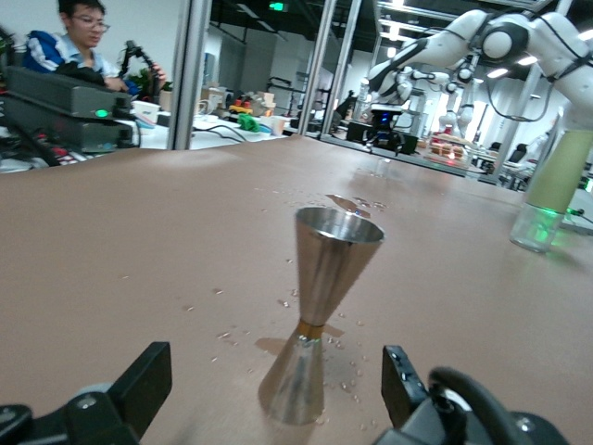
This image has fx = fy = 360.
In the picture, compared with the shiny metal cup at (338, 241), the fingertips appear lower.
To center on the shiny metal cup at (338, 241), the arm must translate right.
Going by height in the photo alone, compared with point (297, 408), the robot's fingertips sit higher.
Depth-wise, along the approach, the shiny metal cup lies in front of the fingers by 2.1 cm.
